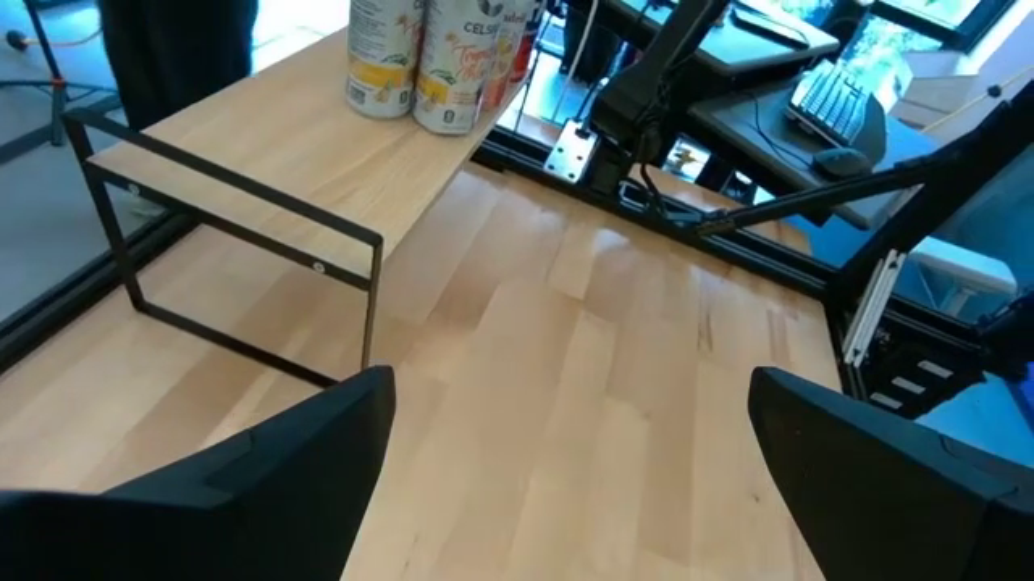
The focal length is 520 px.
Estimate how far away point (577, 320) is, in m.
0.566
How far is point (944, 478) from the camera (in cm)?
6.2
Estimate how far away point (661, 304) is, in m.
0.622
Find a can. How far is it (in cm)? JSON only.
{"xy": [393, 47], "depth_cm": 40.5}
